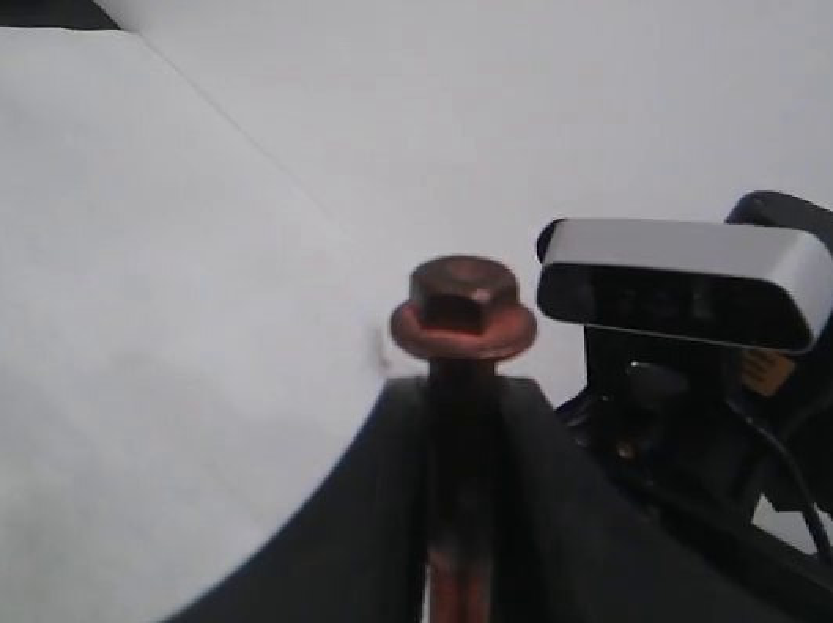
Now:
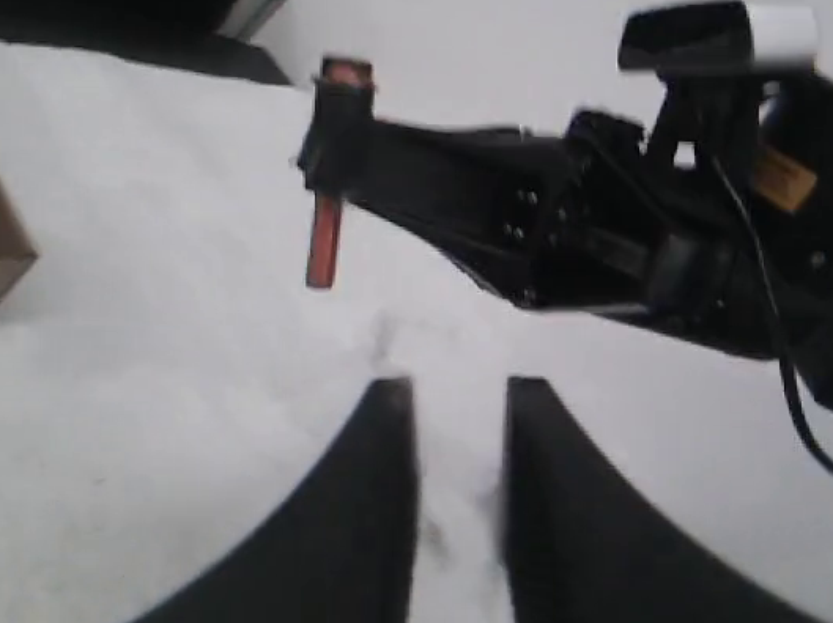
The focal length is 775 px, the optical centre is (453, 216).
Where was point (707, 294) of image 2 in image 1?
moved
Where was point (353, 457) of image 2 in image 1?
on the gripper
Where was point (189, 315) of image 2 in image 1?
[24, 291]
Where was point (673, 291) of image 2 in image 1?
moved
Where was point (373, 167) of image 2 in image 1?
moved
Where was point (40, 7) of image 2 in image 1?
out of view
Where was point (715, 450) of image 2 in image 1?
hidden
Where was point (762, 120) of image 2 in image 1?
moved
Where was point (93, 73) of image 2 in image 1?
out of view
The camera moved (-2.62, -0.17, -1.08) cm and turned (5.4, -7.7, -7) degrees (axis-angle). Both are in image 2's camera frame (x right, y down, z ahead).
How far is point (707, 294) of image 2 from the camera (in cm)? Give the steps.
In image 1: it moved, so can't triangulate
Depth ≈ 25.3 cm
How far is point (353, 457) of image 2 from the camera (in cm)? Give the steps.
In image 1: it moves with the camera, so can't triangulate
Depth ≈ 9.1 cm
